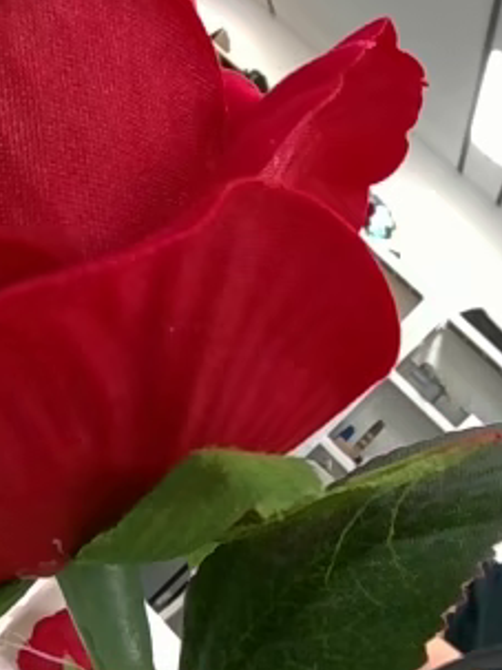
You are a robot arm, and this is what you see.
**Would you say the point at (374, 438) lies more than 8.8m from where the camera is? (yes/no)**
No

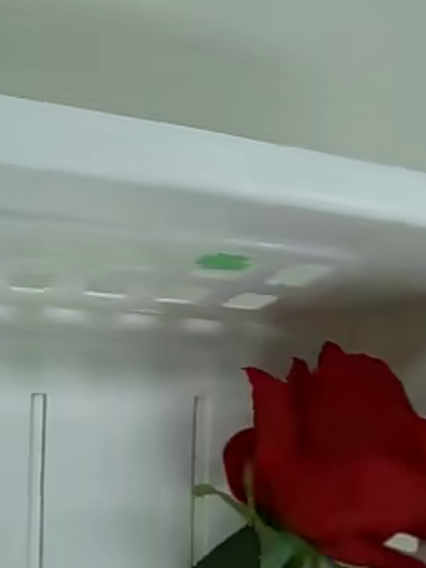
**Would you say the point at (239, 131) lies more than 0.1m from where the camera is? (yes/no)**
Yes

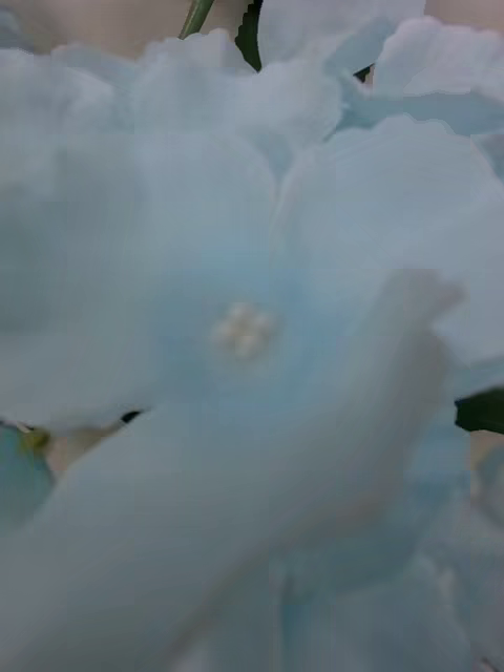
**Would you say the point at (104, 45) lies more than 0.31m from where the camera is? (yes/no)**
No

